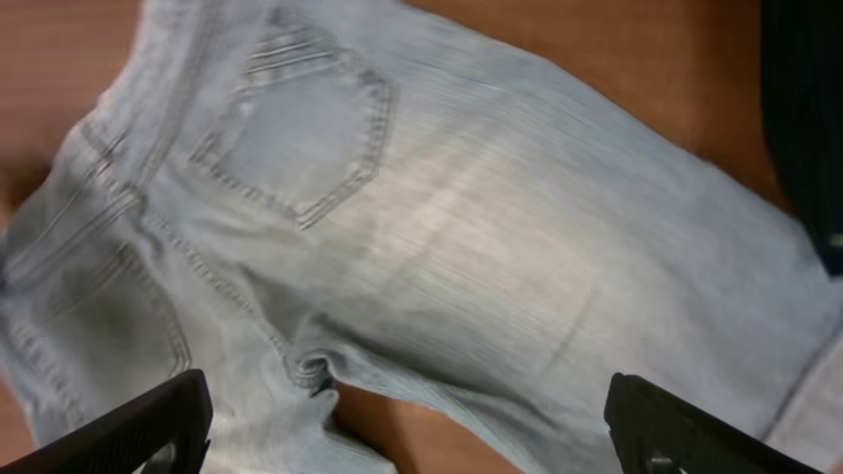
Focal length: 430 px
[INFO] fingers to the dark black fabric garment @ (800, 21) forward along the gripper's pointing direction: 15.7 cm.
[INFO] the dark black fabric garment @ (800, 21) lateral position vs fingertips: Right by 18.3 cm.
[INFO] Tool tip up/down in camera frame to the dark black fabric garment @ (800, 21): Up.
